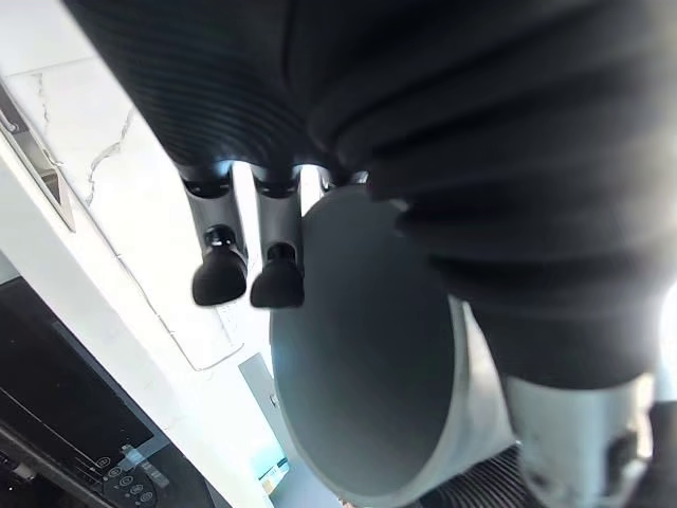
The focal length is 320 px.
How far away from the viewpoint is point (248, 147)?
0.276 feet

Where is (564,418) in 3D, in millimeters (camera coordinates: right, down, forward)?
(48, 35, 71)

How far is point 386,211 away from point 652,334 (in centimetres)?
8.1

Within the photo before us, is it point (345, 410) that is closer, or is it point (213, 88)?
point (213, 88)

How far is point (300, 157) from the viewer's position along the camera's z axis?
0.09 meters

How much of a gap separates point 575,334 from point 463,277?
23mm

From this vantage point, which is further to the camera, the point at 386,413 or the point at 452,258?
the point at 386,413

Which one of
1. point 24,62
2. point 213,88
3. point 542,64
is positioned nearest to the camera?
point 542,64

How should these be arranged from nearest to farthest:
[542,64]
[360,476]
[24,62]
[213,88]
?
1. [542,64]
2. [213,88]
3. [360,476]
4. [24,62]

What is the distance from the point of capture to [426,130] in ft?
0.18

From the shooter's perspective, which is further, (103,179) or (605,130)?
(103,179)

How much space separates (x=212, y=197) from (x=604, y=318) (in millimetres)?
113

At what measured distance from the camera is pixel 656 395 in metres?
0.08

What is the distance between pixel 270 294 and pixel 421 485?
76 mm

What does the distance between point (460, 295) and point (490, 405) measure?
3.4 cm

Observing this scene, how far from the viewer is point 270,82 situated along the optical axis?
64 millimetres

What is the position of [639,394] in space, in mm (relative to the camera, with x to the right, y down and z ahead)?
(61, 28, 66)

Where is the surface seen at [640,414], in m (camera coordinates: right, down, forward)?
(0.064, 0.034, 0.069)

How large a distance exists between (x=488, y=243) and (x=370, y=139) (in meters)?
0.03

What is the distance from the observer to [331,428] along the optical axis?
13.3 centimetres

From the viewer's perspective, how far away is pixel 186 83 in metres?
0.07

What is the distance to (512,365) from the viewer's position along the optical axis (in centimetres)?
7.3

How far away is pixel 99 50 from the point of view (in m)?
0.07
